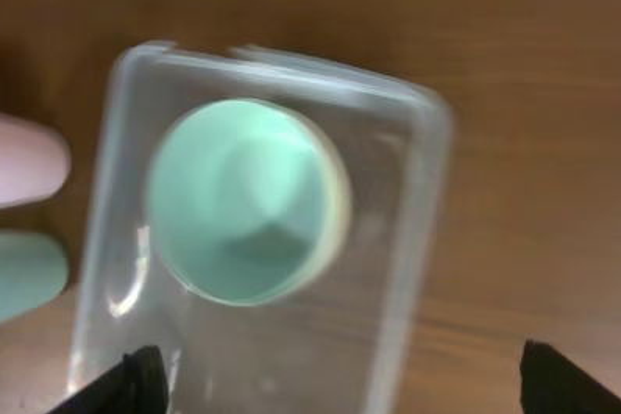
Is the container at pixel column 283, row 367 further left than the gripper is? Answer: Yes
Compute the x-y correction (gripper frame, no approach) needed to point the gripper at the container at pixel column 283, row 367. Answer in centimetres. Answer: 3.8 cm left, 20.3 cm down
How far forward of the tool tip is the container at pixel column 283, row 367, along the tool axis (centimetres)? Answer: Approximately 21.0 cm
